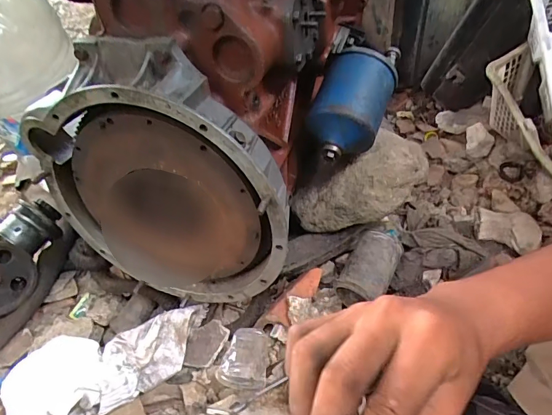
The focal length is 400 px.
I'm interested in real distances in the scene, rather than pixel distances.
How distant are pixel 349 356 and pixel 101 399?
50.9cm

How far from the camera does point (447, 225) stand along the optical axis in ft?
2.283

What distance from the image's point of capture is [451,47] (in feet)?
2.359

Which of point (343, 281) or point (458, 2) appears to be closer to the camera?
point (343, 281)

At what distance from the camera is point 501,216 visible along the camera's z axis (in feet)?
2.305

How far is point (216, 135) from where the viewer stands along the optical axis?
1.413ft

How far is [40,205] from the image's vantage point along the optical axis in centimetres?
74.4

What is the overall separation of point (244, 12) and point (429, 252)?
462mm

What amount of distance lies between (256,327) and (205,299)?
0.302 feet

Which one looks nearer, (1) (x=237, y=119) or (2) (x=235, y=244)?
(1) (x=237, y=119)

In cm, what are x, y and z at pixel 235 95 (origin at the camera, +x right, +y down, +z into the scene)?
(-5.0, -13.7, 49.6)

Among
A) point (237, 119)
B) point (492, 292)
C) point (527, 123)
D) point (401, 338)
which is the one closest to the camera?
point (401, 338)

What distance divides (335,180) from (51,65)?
56.2 cm

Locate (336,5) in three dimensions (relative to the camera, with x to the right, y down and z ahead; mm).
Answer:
(80, -267, 534)

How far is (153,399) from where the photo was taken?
23.99 inches

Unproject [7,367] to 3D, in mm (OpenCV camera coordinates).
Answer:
(-430, 256, 651)

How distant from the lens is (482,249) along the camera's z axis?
67.0 cm

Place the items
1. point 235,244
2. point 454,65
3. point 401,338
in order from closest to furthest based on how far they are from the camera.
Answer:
point 401,338
point 235,244
point 454,65

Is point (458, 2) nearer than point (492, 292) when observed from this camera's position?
No

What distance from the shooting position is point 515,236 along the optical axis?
68.0cm

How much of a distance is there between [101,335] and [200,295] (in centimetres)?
19.8

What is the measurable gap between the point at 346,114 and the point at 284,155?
117 mm

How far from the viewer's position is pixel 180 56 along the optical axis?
0.452 metres
